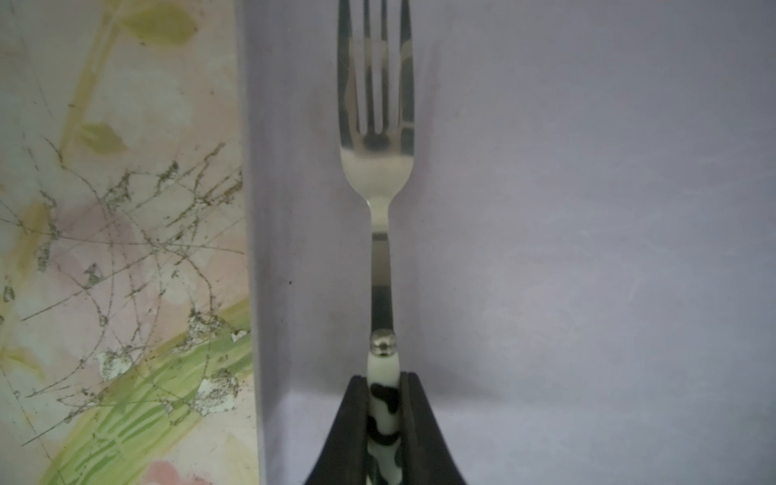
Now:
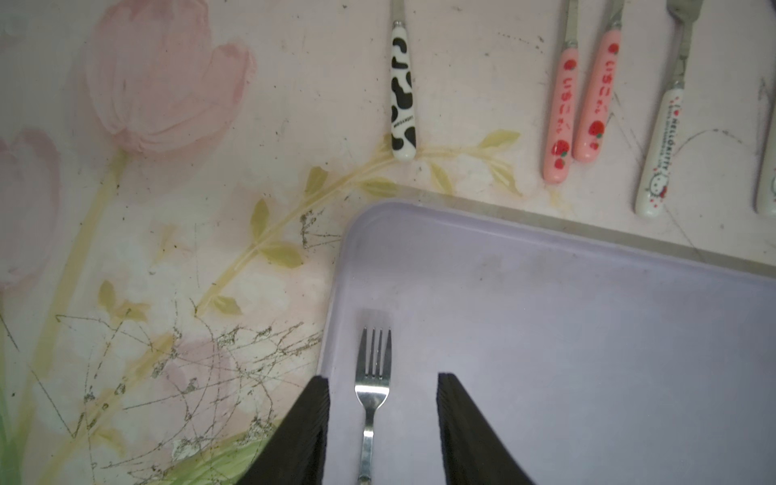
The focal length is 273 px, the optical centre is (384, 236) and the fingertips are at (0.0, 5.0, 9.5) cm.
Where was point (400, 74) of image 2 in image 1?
out of view
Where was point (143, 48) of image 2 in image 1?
out of view
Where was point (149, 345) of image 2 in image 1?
[20, 225]
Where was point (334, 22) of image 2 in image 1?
out of view
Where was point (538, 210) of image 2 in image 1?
out of view
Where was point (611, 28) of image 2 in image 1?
out of view
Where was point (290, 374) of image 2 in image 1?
[226, 236]
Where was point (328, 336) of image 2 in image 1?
[254, 153]
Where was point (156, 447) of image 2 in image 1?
[78, 365]
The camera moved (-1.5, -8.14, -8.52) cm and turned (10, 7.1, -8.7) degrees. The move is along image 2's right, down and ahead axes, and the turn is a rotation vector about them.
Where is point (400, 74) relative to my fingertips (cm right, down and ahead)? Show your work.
Same point in image 1: out of view, so can't triangulate
Depth ≈ 17.7 cm
Right of the camera ≈ 1.1 cm
Down from the camera ≈ -9.9 cm
Offset = (right, down, depth) - fingertips = (1.1, -9.9, 17.7) - (0.0, 5.0, 9.5) = (1.1, -14.9, 8.2) cm
Would the fingertips close on that exact spot? no
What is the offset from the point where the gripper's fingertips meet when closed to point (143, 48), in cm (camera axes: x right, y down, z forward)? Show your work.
Same point in image 1: out of view, so can't triangulate
Depth ≈ 18.7 cm
Right of the camera ≈ -16.6 cm
Down from the camera ≈ -12.2 cm
Offset = (right, down, depth) - fingertips = (-16.6, -12.2, 18.7) - (0.0, 5.0, 9.5) = (-16.6, -17.2, 9.2) cm
Would the fingertips close on that exact spot? no
